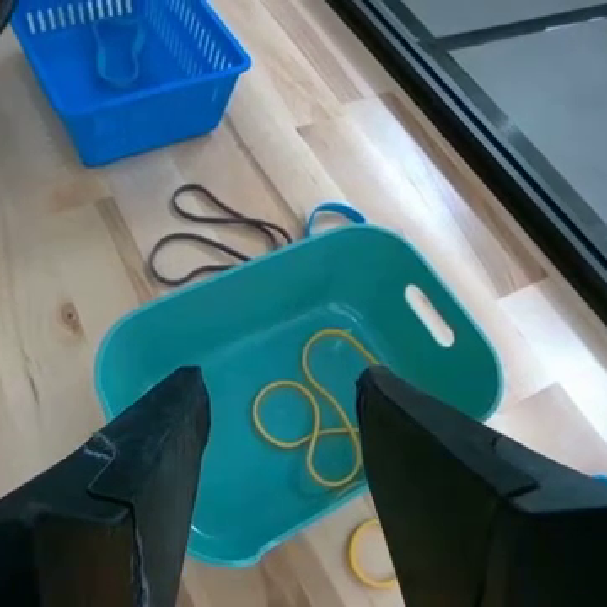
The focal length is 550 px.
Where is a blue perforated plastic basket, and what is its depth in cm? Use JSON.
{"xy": [142, 61], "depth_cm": 38.1}
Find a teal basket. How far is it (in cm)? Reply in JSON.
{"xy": [231, 326], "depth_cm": 26.5}
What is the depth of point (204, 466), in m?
0.249
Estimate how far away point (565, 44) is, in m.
1.891
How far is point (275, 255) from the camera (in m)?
0.241
